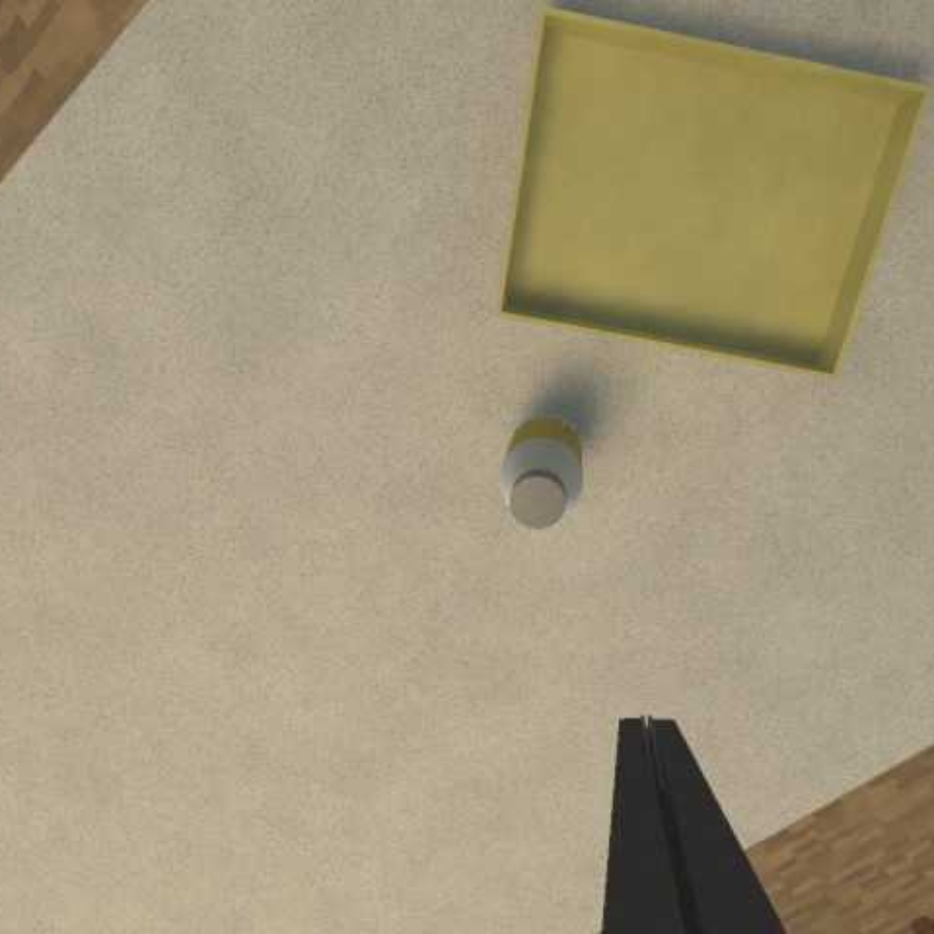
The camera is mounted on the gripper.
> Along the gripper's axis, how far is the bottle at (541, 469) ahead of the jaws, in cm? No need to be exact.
Estimated 24 centimeters.
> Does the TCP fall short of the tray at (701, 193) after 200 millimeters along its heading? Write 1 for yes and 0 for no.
1
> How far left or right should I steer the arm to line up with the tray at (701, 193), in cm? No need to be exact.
For the tray at (701, 193): 6 centimeters right.
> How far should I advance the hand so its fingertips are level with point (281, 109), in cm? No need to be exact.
Point (281, 109): 33 centimeters.
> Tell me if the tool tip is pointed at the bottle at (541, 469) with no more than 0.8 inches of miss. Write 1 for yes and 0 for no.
0
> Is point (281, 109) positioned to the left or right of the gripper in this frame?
Left for point (281, 109).
